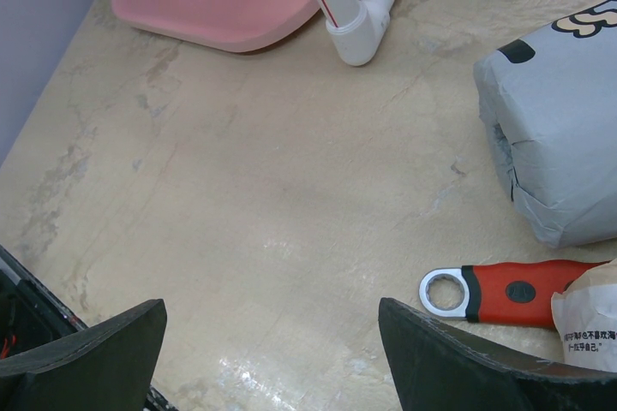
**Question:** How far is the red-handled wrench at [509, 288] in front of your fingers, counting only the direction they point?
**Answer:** Roughly 4.0 cm ahead of the tips.

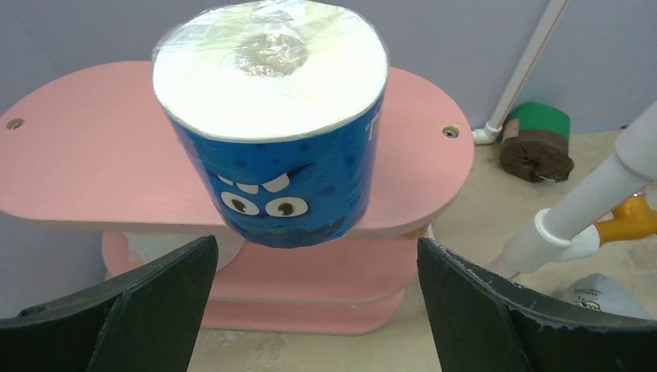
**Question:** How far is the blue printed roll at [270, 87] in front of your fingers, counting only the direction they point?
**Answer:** Roughly 4.6 cm ahead of the tips.

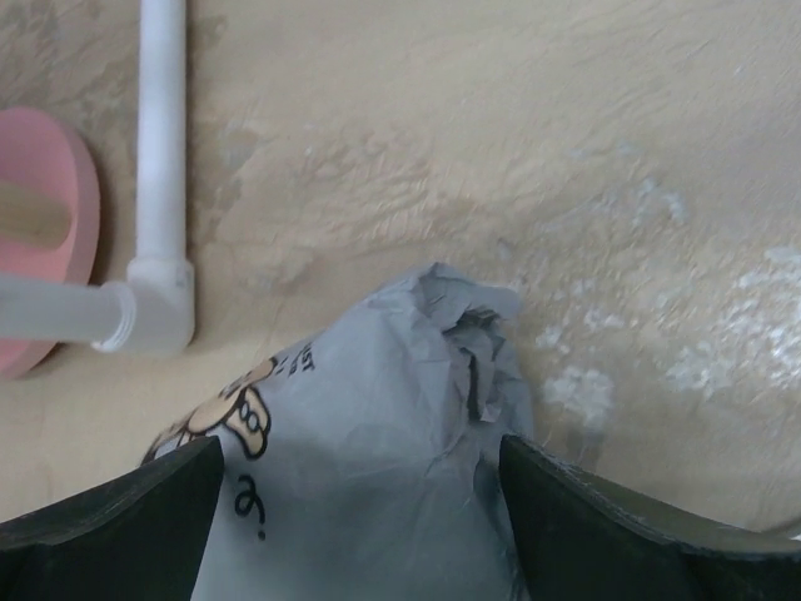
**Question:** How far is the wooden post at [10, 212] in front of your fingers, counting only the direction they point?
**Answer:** Roughly 15.9 cm ahead of the tips.

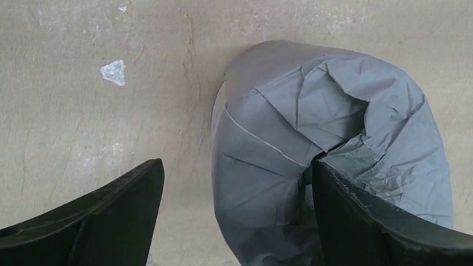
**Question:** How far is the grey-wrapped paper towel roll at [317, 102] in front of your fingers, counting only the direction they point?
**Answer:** Roughly 0.8 cm ahead of the tips.

